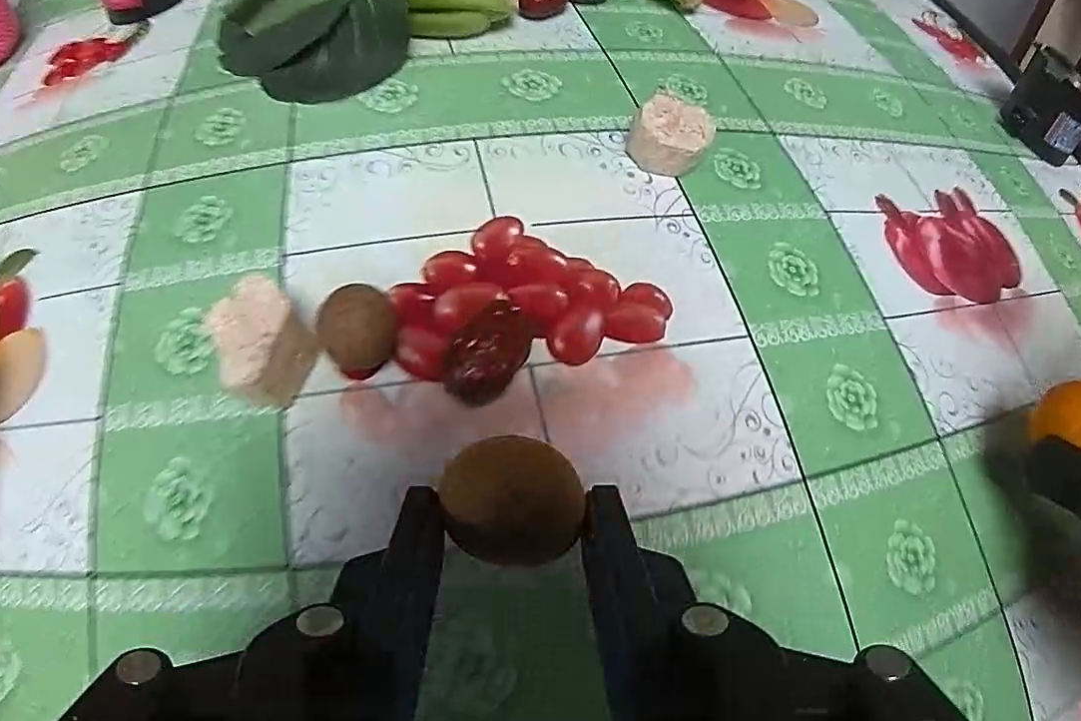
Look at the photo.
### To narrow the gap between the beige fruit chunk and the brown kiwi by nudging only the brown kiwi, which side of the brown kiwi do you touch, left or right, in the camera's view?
Right

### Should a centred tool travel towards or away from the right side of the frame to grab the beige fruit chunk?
Away from

